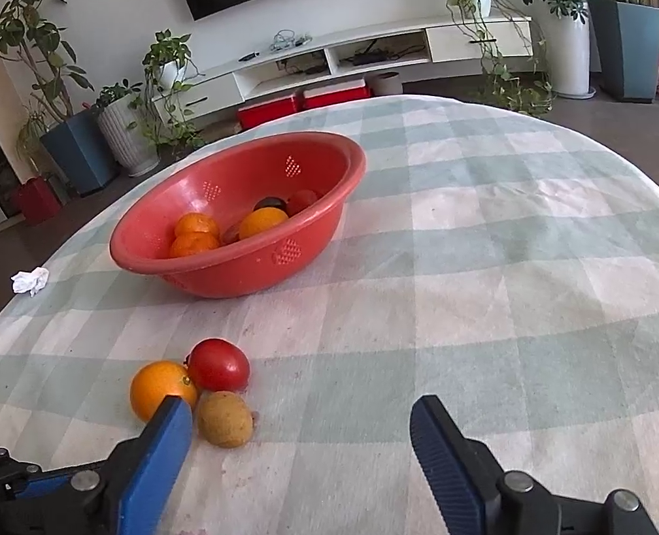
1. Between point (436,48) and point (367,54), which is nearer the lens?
point (436,48)
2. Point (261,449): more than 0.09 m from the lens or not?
Yes.
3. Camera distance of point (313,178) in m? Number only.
0.336
